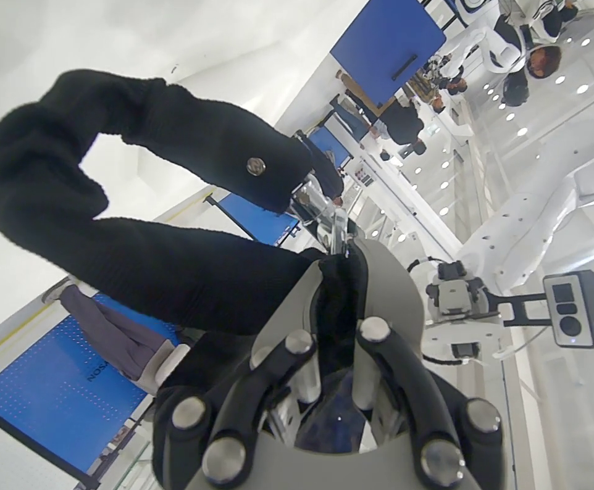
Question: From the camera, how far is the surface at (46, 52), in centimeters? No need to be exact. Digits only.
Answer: 21

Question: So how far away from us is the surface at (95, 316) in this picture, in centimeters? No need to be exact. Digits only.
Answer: 244

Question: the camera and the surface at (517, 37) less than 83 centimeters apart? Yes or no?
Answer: No.

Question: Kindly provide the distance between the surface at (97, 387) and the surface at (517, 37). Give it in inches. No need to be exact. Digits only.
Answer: 161

